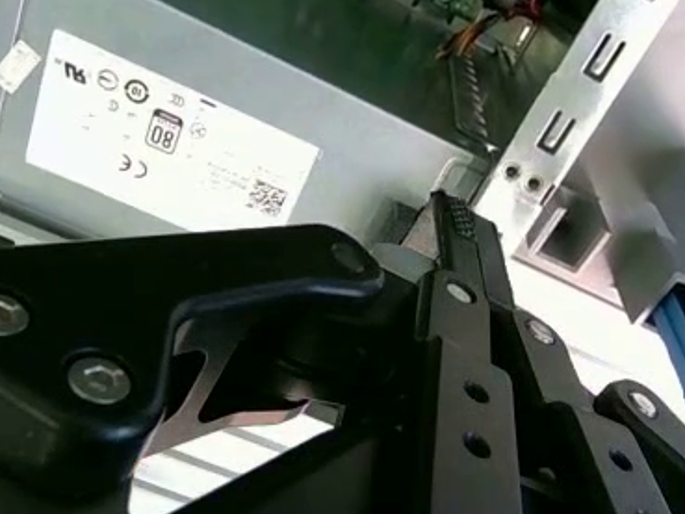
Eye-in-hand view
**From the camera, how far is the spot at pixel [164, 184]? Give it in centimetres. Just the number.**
22.5

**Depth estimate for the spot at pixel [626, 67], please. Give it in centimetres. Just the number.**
17.8

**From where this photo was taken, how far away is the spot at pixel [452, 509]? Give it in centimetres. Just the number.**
7.3

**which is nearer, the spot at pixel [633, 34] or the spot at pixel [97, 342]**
spot at pixel [97, 342]

